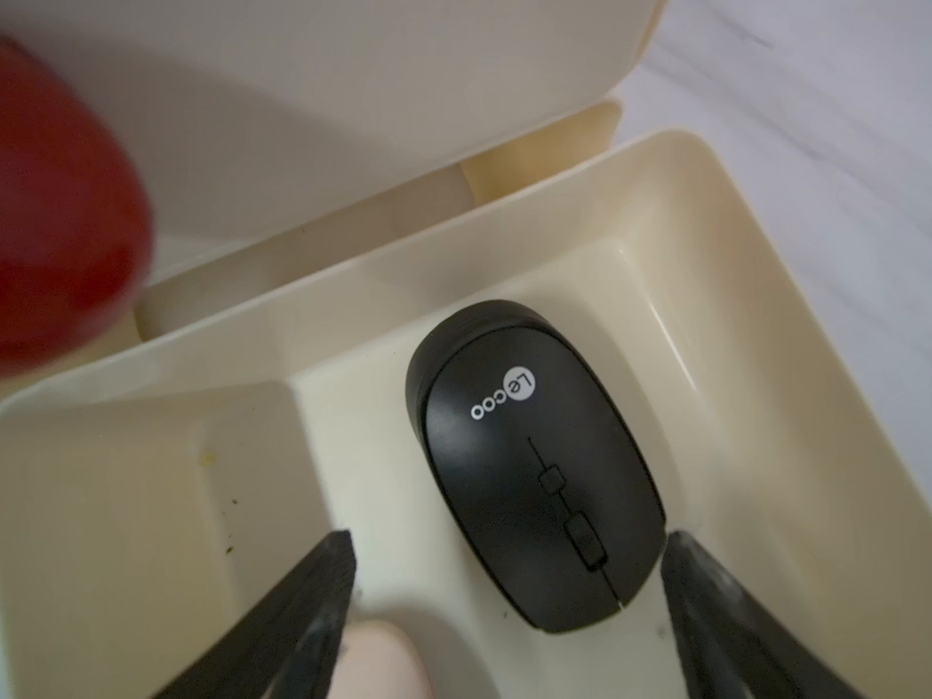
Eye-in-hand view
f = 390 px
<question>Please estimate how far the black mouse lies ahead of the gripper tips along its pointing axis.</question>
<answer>2.3 cm</answer>
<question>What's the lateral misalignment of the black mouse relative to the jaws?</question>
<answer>0.7 cm right</answer>
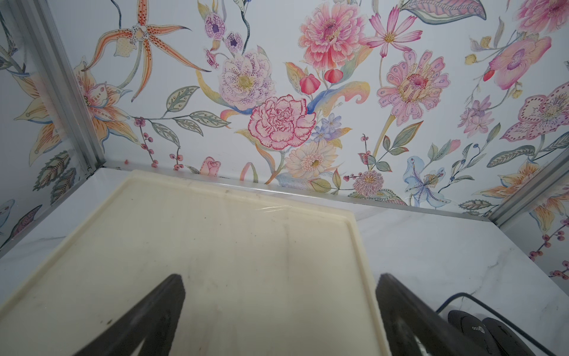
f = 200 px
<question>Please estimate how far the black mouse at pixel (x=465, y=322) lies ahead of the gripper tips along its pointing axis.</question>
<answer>12.9 cm</answer>
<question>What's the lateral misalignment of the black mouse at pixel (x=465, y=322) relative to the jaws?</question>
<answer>30.6 cm right</answer>
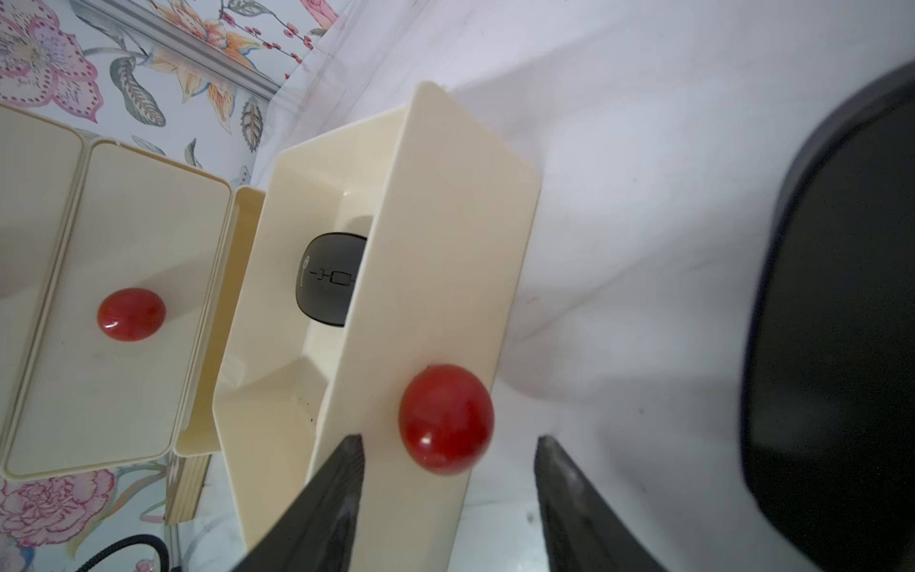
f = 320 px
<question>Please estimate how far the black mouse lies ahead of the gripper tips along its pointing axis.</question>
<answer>11.3 cm</answer>
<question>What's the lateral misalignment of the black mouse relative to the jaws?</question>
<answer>7.3 cm left</answer>
